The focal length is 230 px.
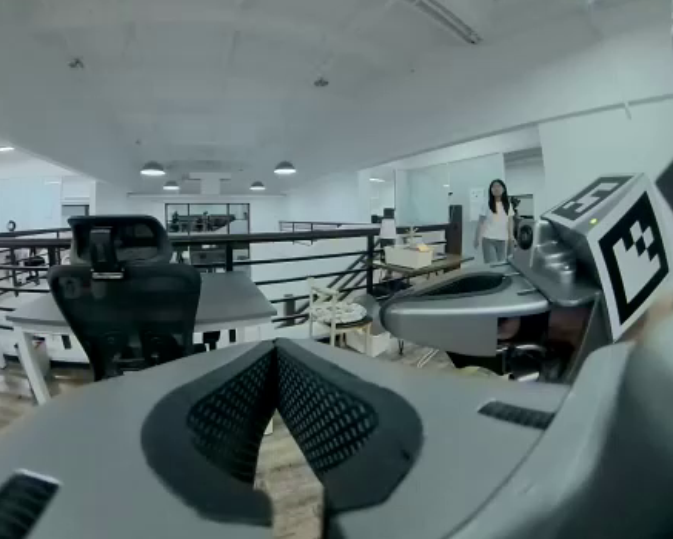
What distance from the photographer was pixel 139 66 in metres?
1.574

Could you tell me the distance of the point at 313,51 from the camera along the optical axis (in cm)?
213.9

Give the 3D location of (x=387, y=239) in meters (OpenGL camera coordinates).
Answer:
(0.459, 0.260, -2.104)

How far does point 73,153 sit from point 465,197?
7.025 m

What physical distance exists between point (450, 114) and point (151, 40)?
12.929 feet

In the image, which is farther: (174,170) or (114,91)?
(174,170)

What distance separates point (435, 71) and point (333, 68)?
143.2cm

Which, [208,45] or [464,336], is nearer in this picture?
[464,336]

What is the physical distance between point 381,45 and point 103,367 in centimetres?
387.3

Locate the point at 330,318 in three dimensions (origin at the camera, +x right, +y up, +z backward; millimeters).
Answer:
(-37, -332, -1616)

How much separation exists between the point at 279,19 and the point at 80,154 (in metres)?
3.768

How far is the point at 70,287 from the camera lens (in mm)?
412

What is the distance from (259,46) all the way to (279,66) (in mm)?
440

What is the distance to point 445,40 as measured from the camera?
2.123 m

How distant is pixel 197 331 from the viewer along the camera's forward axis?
81.1 centimetres

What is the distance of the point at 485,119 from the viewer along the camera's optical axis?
2.345 meters

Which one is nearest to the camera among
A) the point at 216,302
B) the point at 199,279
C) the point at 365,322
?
the point at 199,279

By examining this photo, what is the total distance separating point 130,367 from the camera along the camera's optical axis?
0.606 m

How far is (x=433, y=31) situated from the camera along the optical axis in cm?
196.4

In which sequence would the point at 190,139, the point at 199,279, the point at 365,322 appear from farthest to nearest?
the point at 190,139, the point at 365,322, the point at 199,279

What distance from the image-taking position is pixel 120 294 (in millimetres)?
505

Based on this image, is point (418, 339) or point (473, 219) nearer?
point (418, 339)

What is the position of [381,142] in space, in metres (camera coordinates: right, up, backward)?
(0.812, 2.043, -3.499)
